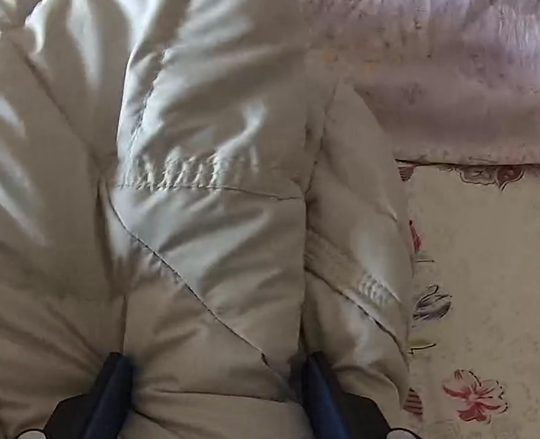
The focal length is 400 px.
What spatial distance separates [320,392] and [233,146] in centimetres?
7.4

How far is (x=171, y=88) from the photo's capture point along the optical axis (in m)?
0.117

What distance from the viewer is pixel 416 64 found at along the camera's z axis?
9.58 inches

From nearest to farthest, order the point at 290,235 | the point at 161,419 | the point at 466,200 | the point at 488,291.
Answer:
the point at 161,419 → the point at 290,235 → the point at 488,291 → the point at 466,200

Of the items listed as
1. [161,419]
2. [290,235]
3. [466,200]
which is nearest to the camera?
[161,419]

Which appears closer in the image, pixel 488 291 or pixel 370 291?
pixel 370 291

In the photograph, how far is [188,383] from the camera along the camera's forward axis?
0.096 meters

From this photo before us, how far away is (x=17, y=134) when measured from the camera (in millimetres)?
109

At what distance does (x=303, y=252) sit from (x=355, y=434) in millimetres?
57

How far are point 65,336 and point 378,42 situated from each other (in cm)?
24.7

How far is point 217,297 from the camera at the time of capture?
107mm

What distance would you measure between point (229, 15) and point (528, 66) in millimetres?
230

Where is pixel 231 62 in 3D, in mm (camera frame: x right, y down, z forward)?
(-11, -51, 120)

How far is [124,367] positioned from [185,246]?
38 millimetres

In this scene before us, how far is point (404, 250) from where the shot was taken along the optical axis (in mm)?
126

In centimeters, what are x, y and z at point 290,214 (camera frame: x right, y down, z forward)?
(0.6, -0.2, 11.7)

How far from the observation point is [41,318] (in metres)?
0.097

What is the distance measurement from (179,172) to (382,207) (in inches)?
2.65

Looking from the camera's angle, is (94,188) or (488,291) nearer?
(94,188)

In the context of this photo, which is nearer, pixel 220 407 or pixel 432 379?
pixel 220 407

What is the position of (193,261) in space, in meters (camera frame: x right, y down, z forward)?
(-0.021, 0.012, 0.109)

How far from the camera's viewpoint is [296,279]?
11.4 cm

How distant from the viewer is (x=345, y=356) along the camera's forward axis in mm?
109
